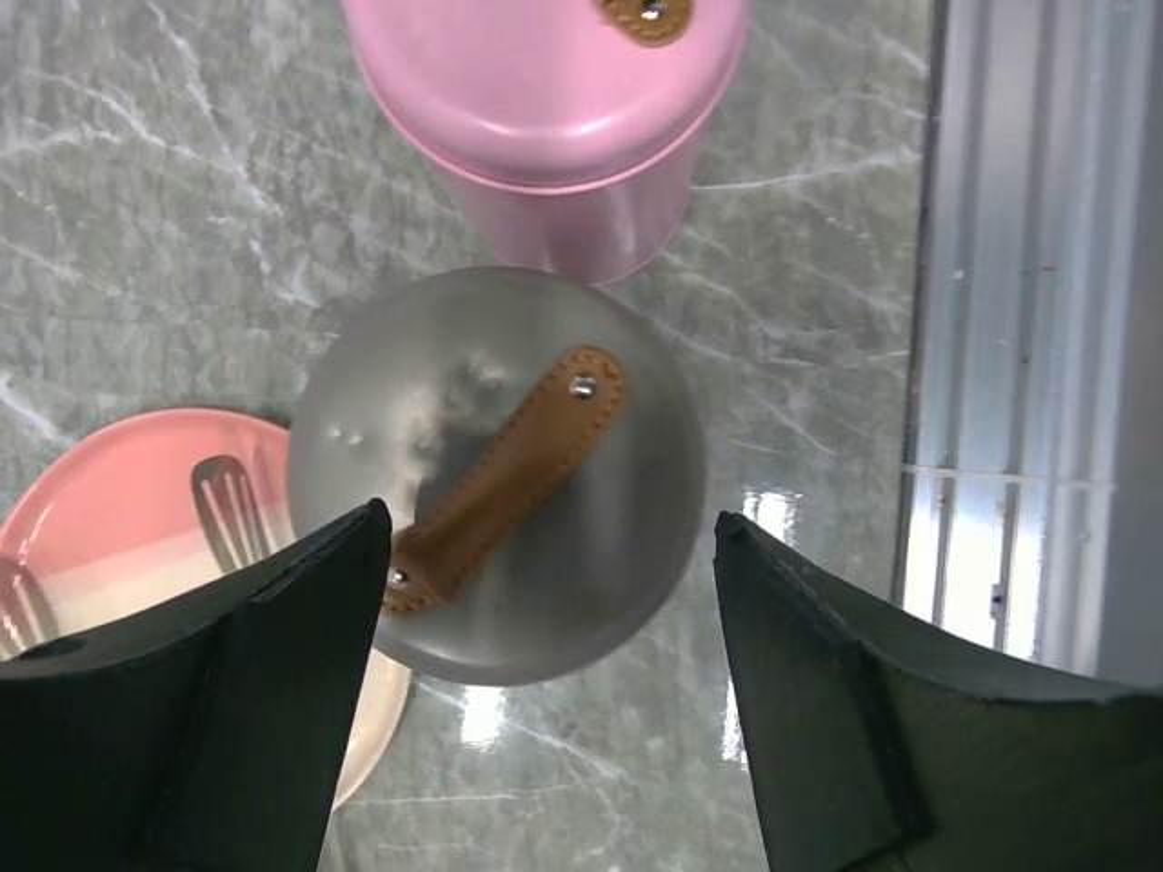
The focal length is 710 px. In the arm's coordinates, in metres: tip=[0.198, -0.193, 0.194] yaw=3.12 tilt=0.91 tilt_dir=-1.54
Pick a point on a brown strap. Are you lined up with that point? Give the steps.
Brown strap: at (509, 473)
Spot straight below the gripper: (559, 517)
Error right in the image ≈ -0.011 m
Error up in the image ≈ 0.010 m
Image right, in the arm's axes = (cos(yaw), sin(yaw)) = (cos(3.12), sin(3.12)) = (-1.000, 0.022)
Image up, in the arm's axes = (-sin(yaw), cos(yaw)) = (-0.022, -1.000)
Move = error right · image right + error up · image up = -0.011 · (-1.000, 0.022) + 0.010 · (-0.022, -1.000) = (0.011, -0.010) m
Goal = tip + move = (0.198, -0.193) + (0.011, -0.010) = (0.209, -0.203) m
Length of the move = √(0.011² + (-0.010)²) = 0.015 m
Lined up (within 0.02 m)? 0.015 < 0.02, so yes
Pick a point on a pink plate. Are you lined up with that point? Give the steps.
Pink plate: at (111, 507)
Spot straight below the gripper: (559, 517)
Error right in the image ≈ -0.230 m
Error up in the image ≈ -0.013 m
Image right, in the arm's axes = (cos(yaw), sin(yaw)) = (cos(3.12), sin(3.12)) = (-1.000, 0.022)
Image up, in the arm's axes = (-sin(yaw), cos(yaw)) = (-0.022, -1.000)
Move = error right · image right + error up · image up = -0.230 · (-1.000, 0.022) + (-0.013) · (-0.022, -1.000) = (0.230, 0.008) m
Goal = tip + move = (0.198, -0.193) + (0.230, 0.008) = (0.428, -0.185) m
Length of the move = √(0.230² + 0.008²) = 0.230 m
Lined up (within 0.02 m)? 0.230 ≥ 0.02, so no
